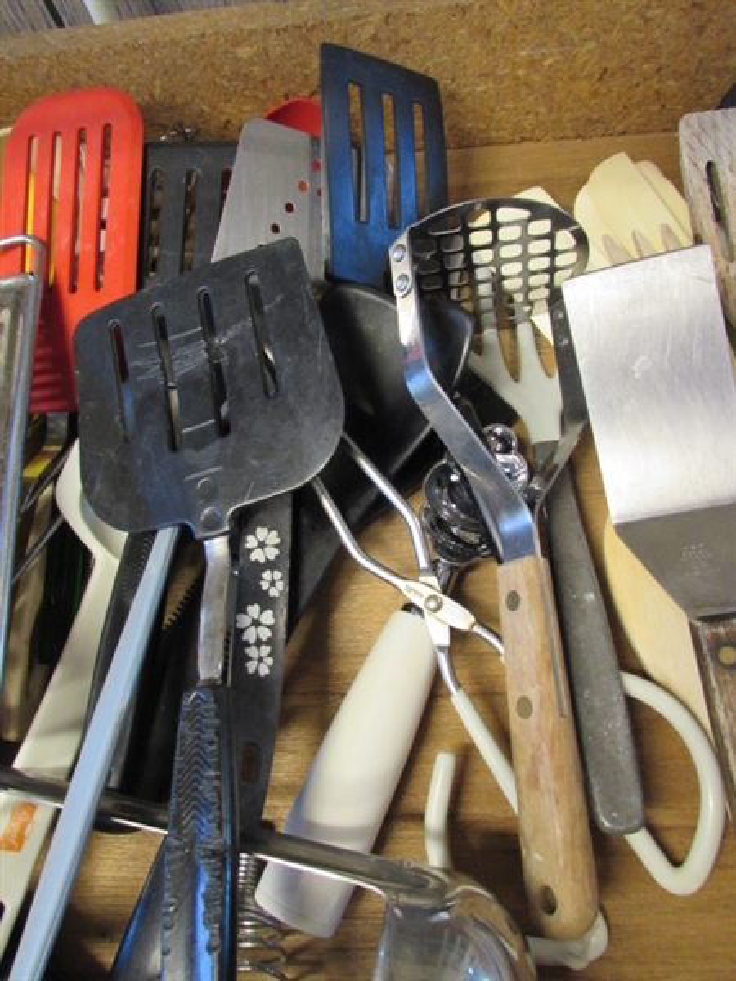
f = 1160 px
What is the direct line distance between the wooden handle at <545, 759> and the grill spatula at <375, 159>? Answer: 260 millimeters
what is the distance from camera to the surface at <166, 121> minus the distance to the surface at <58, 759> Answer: 129 millimeters
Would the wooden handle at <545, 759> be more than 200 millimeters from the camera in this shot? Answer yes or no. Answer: yes
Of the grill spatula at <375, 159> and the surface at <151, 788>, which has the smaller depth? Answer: the surface at <151, 788>
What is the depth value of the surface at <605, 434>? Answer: 386 millimeters
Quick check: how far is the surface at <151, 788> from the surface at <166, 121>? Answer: 317 millimeters
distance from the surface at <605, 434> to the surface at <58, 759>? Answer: 231 millimeters
